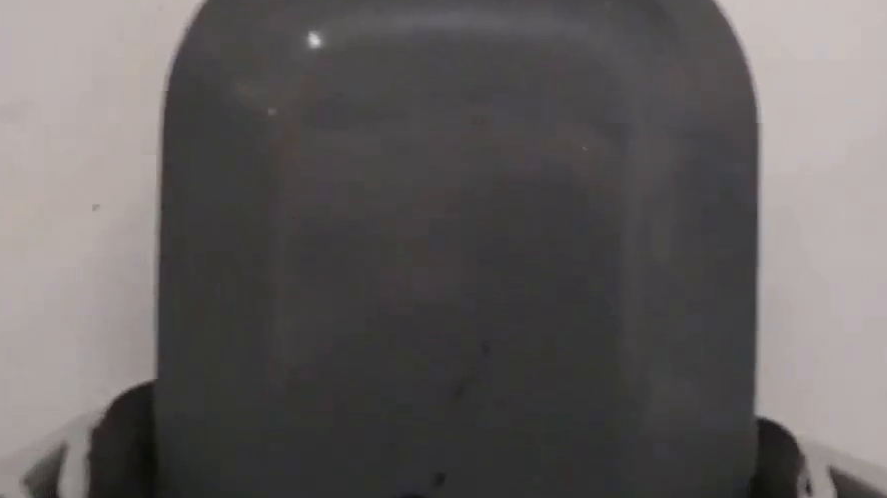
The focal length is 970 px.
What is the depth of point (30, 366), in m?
0.11
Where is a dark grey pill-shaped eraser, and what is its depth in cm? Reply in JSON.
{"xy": [461, 140], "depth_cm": 8.9}
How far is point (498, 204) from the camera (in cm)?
8.9
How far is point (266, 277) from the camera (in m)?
0.09
